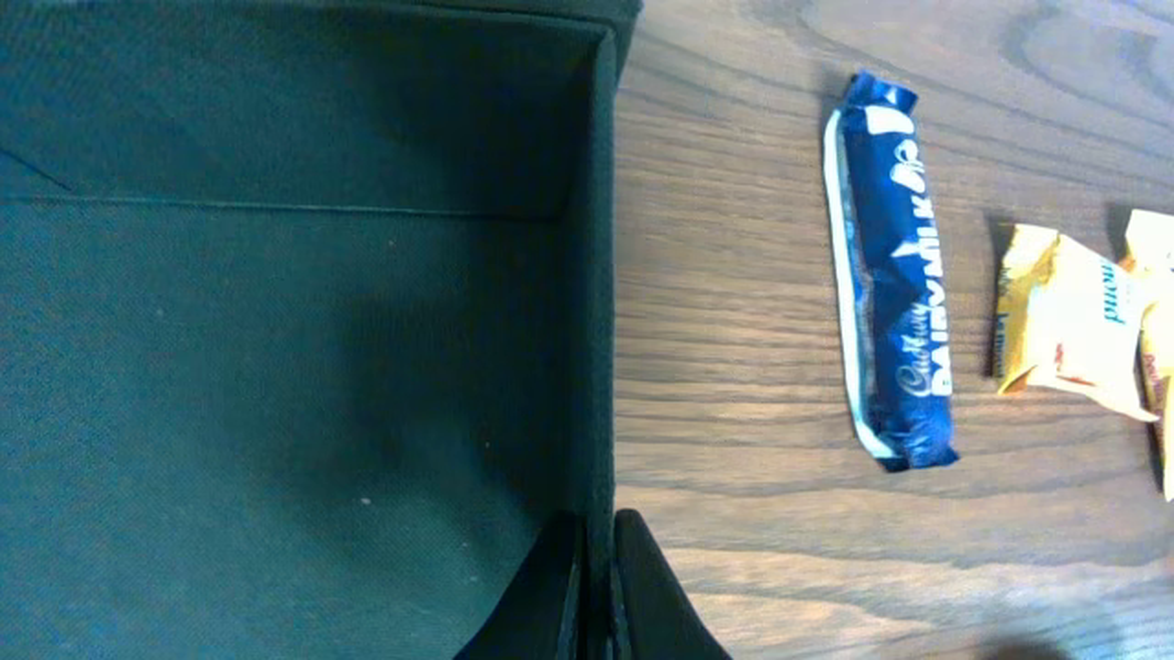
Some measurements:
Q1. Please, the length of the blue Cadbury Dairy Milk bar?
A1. about 0.155 m

